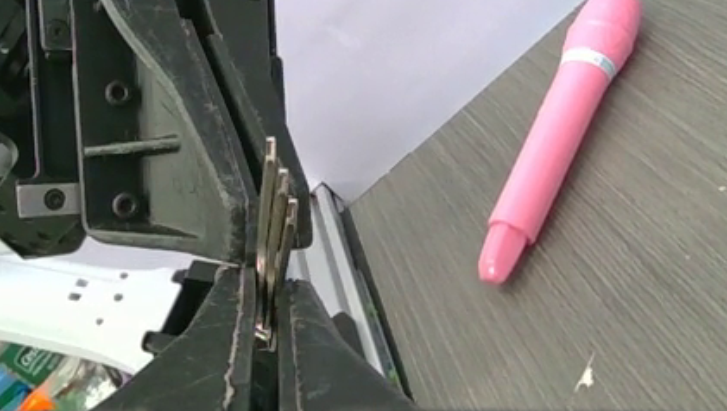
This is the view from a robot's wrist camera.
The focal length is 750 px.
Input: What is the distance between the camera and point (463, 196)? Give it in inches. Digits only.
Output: 23
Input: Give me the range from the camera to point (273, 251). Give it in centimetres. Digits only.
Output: 13
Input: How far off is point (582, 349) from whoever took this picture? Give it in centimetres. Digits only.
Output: 42
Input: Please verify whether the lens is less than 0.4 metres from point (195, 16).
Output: yes
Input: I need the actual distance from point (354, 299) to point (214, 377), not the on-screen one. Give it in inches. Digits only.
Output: 20
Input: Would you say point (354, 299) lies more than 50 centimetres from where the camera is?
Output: yes
